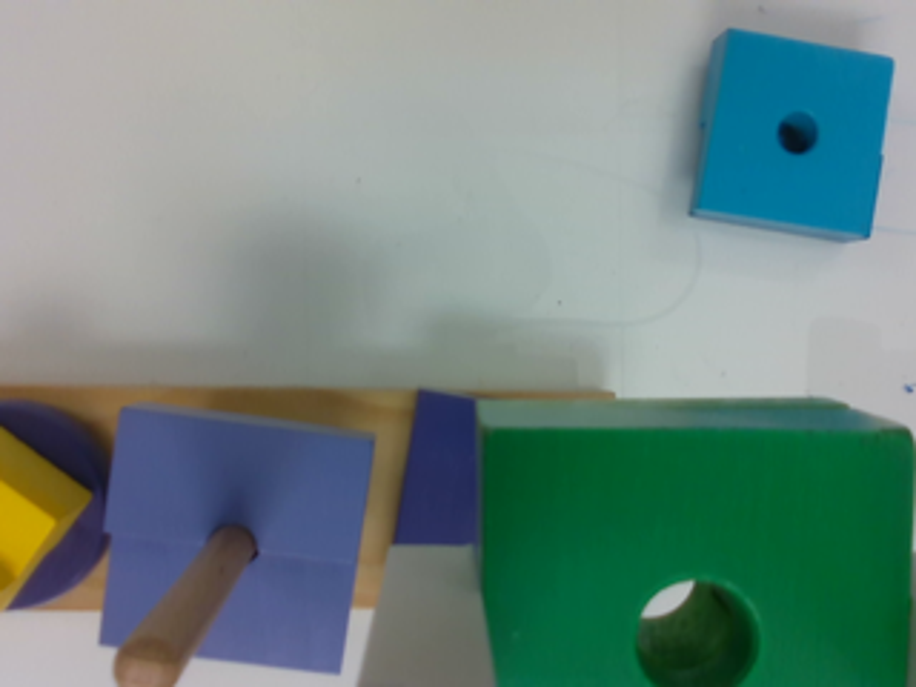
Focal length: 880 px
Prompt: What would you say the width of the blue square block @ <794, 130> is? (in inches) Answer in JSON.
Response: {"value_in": 2.7}

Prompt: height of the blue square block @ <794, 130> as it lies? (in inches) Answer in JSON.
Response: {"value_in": 1.0}

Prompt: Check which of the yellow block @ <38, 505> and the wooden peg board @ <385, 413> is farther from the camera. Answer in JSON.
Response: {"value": "wooden peg board"}

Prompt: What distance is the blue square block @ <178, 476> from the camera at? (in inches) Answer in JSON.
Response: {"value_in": 10.6}

